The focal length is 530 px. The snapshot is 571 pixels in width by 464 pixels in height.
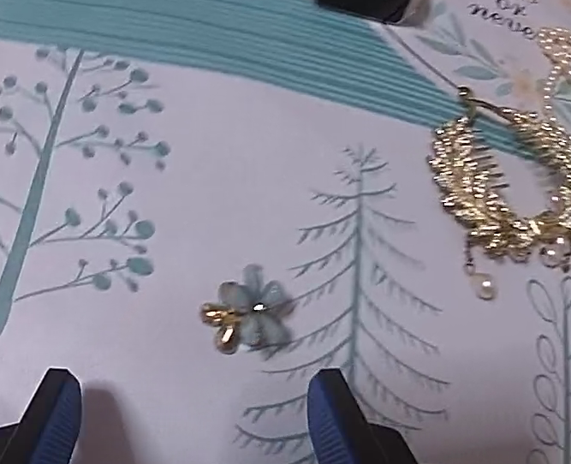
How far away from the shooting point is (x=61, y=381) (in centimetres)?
10.6

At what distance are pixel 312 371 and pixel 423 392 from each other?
35mm

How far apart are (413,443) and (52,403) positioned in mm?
99

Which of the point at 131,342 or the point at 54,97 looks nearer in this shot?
the point at 131,342

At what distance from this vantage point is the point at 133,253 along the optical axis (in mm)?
145

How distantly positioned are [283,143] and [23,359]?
0.106 m

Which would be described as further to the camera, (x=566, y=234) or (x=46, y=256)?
(x=566, y=234)

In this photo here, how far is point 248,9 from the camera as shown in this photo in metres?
0.203

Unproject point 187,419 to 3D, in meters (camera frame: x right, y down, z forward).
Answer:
(-0.024, 0.049, 0.129)

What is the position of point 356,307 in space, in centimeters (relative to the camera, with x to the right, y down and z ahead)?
(2.1, 2.2, 15.5)

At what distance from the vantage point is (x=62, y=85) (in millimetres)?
166

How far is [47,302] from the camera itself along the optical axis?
0.435 ft

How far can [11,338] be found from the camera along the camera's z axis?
0.126 meters

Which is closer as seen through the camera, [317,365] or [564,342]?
[317,365]

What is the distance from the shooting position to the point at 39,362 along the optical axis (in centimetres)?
12.5

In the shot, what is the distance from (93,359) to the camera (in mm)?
129

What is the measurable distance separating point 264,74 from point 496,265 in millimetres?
108
